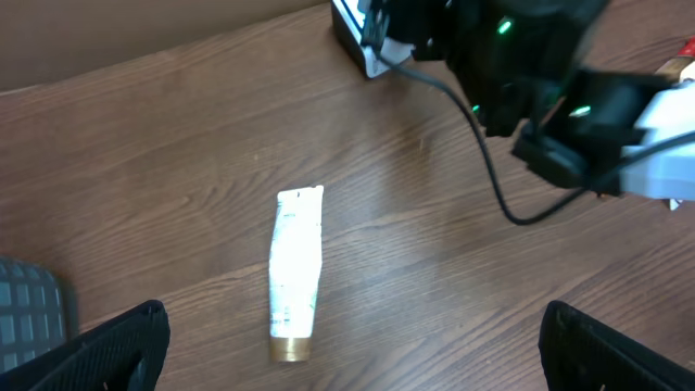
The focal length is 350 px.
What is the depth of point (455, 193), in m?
0.499
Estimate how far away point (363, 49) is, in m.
0.495
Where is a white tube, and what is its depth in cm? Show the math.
Location: (295, 246)
Endpoints: (292, 361), (297, 191)
Span in pixels = √((297 − 292)² + (361 − 191)²) = 170 px
Physical span ≈ 21.3 cm
Depth = focal length × physical span ÷ span in pixels = 350 × 21.3 ÷ 170 = 43.9 cm
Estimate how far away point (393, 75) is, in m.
0.554
